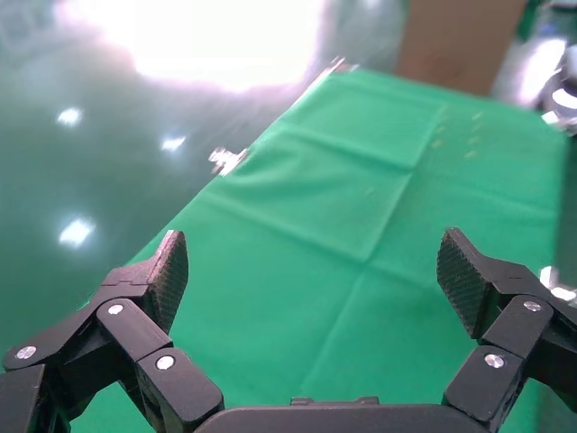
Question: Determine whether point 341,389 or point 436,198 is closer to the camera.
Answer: Point 341,389

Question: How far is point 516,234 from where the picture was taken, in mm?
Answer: 671 millimetres

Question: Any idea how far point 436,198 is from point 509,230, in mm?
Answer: 132 millimetres

